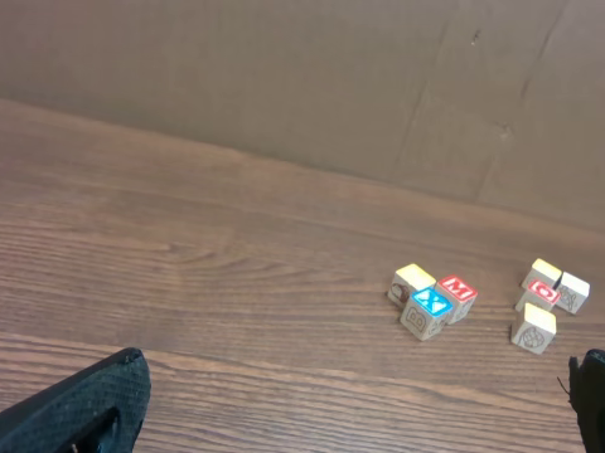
the pale block located at (535, 325) side-to-side offset relative to the gripper - right 6.4 inches
the pale block located at (535, 325) forward distance from tips along the approach axis - 8.9 inches
